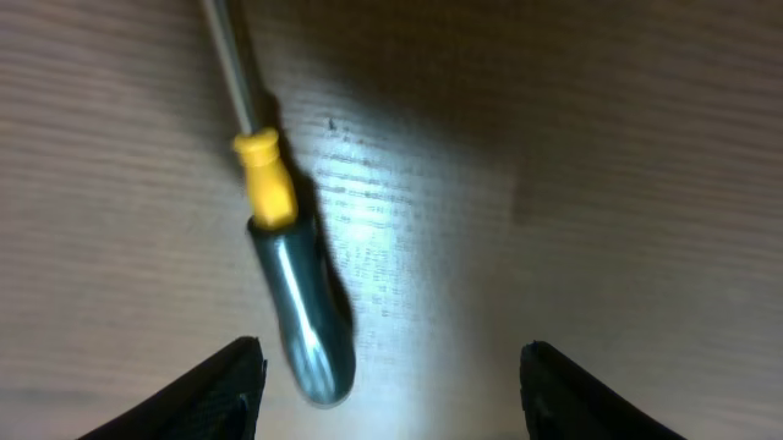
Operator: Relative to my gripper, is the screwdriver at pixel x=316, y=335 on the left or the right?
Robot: Left.
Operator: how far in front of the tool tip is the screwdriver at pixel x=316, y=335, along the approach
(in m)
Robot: About 0.026 m.
